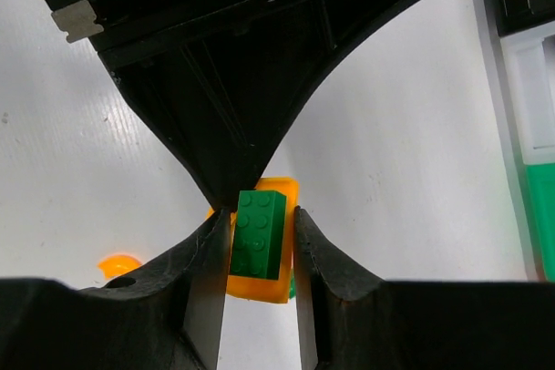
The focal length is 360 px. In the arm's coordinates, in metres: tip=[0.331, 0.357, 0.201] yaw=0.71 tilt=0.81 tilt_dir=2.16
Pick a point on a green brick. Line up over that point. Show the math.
Green brick: pixel (257, 233)
Going straight down, the gripper lands at: (261, 216)
Error right in the image: about -0.003 m
Error up in the image: about -0.002 m
Image right, in the arm's axes = (cos(yaw), sin(yaw)) = (cos(0.71), sin(0.71)) = (0.758, 0.652)
Image up, in the arm's axes = (-sin(yaw), cos(yaw)) = (-0.652, 0.758)
Move = error right * image right + error up * image up = -0.003 * (0.758, 0.652) + (-0.002) * (-0.652, 0.758) = (-0.001, -0.003) m
Target = tip + move = (0.331, 0.357) + (-0.001, -0.003) = (0.330, 0.354) m
Length of the move = sqrt((-0.001)^2 + (-0.003)^2) = 0.003 m
Lined up before the move (within 0.02 m)? 0.003 < 0.02, so yes
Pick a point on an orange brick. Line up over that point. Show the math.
Orange brick: pixel (272, 287)
Going straight down, the gripper lands at: (261, 216)
Error right in the image: about 0.002 m
Error up in the image: about -0.022 m
Image right, in the arm's axes = (cos(yaw), sin(yaw)) = (cos(0.71), sin(0.71)) = (0.758, 0.652)
Image up, in the arm's axes = (-sin(yaw), cos(yaw)) = (-0.652, 0.758)
Move = error right * image right + error up * image up = 0.002 * (0.758, 0.652) + (-0.022) * (-0.652, 0.758) = (0.016, -0.015) m
Target = tip + move = (0.331, 0.357) + (0.016, -0.015) = (0.347, 0.342) m
Length of the move = sqrt(0.016^2 + (-0.015)^2) = 0.022 m
Lined up before the move (within 0.02 m)? 0.022 >= 0.02, so no
